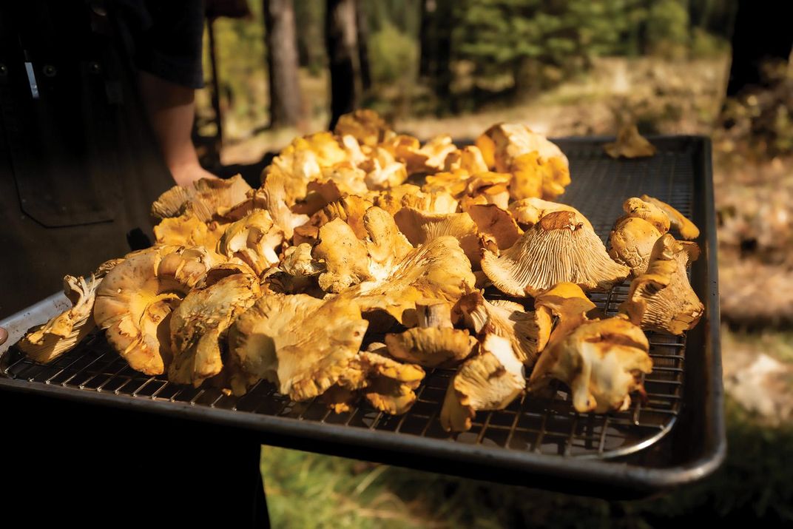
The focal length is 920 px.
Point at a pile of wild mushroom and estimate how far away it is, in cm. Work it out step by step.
Pixel: (390, 277)
Edges: (66, 286), (685, 272)
Size in the image = √((685 − 66)² + (286 − 272)²) = 619 px
Physical size ≈ 40.1 cm
Depth = focal length × physical size / size in the image = 920 × 40.1 / 619 = 59.6 cm
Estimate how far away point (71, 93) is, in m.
0.795
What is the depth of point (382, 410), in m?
0.522
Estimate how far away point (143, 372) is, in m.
0.572
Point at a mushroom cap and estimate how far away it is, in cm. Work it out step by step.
Pixel: (554, 258)
Edges: (481, 265), (626, 266)
Size in the image = √((626 − 481)² + (266 − 265)²) = 145 px
Physical size ≈ 9.5 cm
Depth = focal length × physical size / size in the image = 920 × 9.5 / 145 = 60.3 cm
